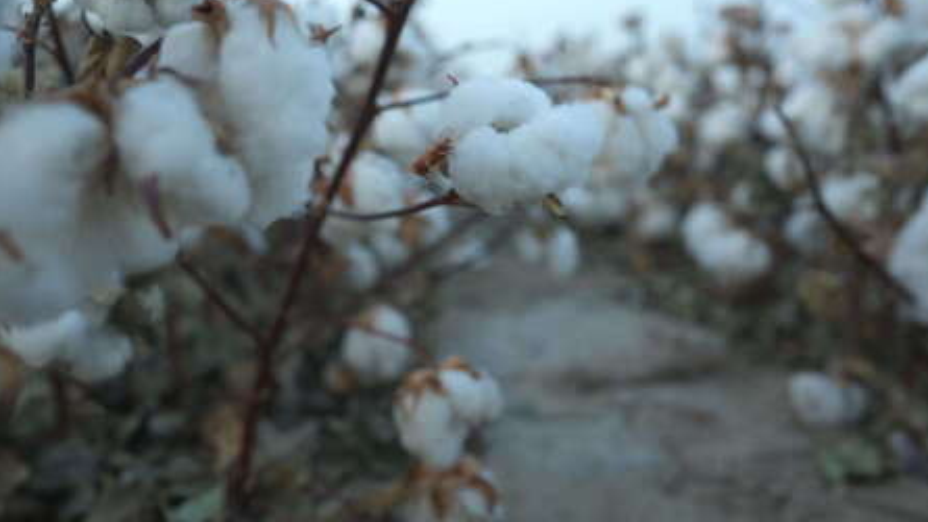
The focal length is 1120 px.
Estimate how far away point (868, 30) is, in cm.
81.8
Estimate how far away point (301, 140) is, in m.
0.30
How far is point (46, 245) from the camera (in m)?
0.28
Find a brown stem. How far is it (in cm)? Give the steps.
Pixel: (831, 214)
Edges: (772, 103), (904, 299)
Apparent span = sqrt((904 - 772)^2 + (299 - 103)^2) = 236 px
True span ≈ 13.8 cm
Distance from the camera = focal length * true span / apparent span = 1120 * 13.8 / 236 = 65.5 cm
